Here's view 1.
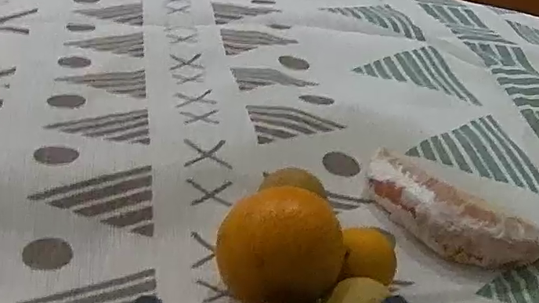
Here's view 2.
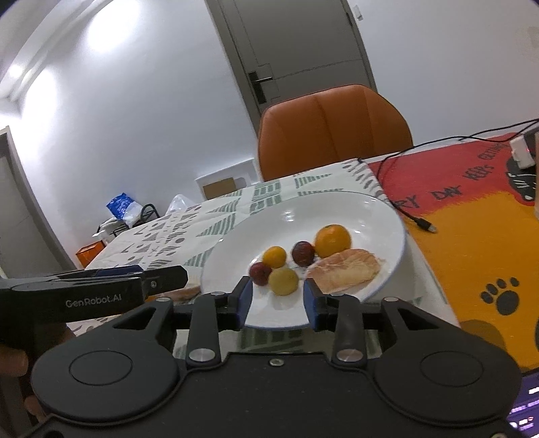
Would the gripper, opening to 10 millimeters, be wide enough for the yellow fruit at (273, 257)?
no
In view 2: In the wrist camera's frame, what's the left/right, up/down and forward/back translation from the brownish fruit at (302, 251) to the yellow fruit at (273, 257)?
left by 29 millimeters; down by 7 millimeters; forward by 7 millimeters
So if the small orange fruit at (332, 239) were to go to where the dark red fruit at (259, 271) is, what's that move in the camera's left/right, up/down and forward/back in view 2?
left by 71 millimeters; down by 32 millimeters; forward by 10 millimeters
